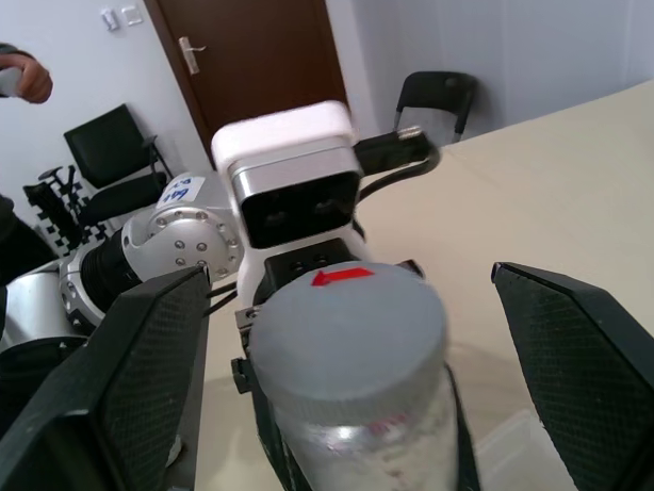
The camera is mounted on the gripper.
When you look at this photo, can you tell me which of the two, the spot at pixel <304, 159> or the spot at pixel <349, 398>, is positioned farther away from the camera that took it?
spot at pixel <304, 159>
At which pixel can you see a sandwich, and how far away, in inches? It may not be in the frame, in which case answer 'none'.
none
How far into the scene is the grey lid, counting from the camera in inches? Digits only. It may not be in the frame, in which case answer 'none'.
3.7
